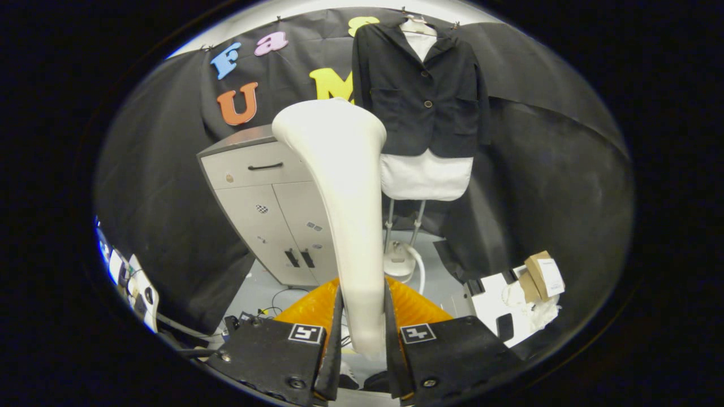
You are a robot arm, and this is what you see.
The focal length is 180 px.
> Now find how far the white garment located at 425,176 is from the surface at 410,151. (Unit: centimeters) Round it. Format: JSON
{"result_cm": 11}
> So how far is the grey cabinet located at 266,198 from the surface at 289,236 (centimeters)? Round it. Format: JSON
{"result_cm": 19}
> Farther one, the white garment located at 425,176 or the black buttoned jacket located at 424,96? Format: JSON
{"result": "white garment"}
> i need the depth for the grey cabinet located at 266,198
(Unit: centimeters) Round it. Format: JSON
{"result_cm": 51}
